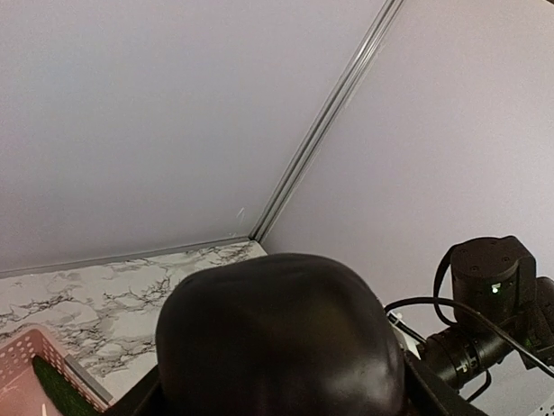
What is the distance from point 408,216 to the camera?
2.074 ft

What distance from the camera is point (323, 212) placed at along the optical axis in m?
0.775

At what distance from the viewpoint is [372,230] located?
27.20 inches

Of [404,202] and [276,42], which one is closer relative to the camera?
[276,42]

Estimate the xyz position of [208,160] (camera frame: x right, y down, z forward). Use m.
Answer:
(-0.140, -0.096, 0.606)

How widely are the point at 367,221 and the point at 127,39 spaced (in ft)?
2.009

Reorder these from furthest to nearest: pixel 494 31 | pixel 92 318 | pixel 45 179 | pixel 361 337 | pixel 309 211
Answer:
1. pixel 309 211
2. pixel 494 31
3. pixel 92 318
4. pixel 45 179
5. pixel 361 337

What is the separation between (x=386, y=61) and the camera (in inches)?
25.36

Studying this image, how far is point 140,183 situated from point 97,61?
243 millimetres

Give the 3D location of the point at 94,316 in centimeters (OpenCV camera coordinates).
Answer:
(-31.5, 18.4, 43.5)

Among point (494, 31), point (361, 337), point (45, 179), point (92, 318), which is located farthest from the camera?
point (494, 31)

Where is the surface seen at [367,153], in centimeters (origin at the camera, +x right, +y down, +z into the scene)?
(21.5, -13.0, 69.2)

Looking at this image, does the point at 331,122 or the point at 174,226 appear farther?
the point at 331,122

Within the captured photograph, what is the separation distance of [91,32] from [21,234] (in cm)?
34.8

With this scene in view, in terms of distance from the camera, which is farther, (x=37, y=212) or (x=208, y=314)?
(x=37, y=212)

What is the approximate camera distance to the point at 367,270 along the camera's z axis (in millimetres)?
699

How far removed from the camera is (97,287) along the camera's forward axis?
48.5cm

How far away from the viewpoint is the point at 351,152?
719mm

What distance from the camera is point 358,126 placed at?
70.4cm

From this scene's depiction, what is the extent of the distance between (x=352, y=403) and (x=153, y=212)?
602 millimetres

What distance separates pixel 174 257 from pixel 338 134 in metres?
0.494

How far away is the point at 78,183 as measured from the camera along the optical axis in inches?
17.06

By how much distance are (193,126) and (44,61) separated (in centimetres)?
28.8
